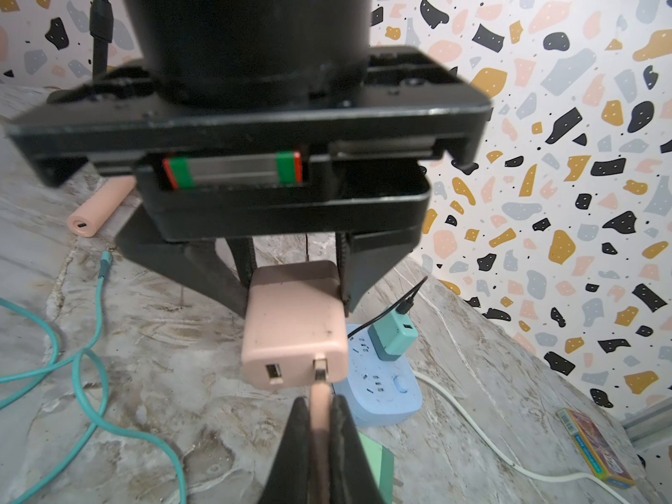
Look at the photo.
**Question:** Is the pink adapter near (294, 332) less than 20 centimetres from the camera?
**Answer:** yes

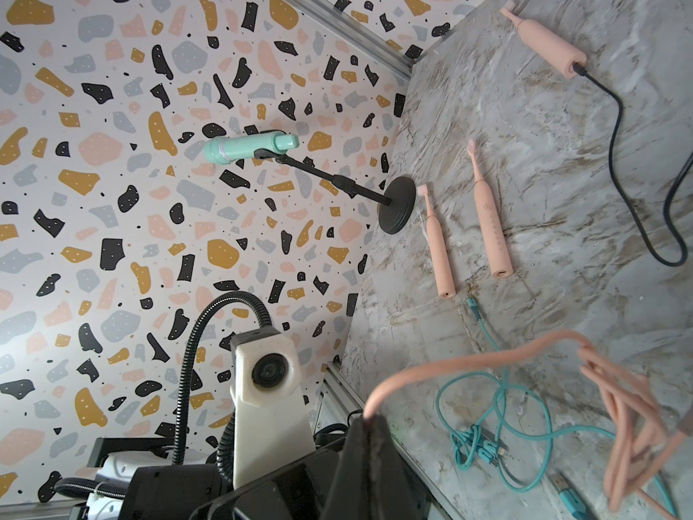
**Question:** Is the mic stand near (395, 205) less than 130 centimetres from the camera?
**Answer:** yes

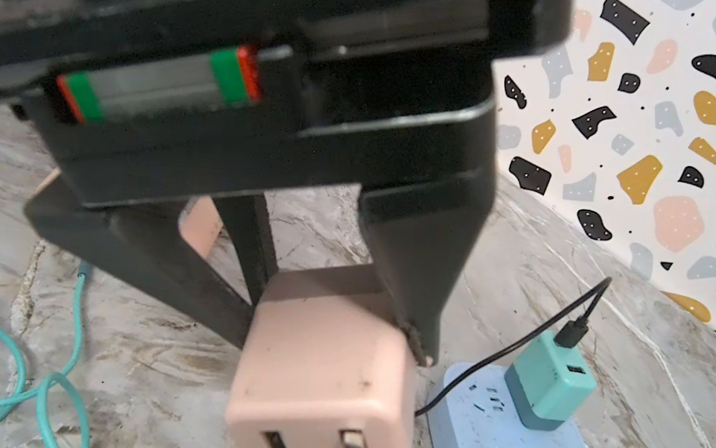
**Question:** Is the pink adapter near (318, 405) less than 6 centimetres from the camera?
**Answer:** no

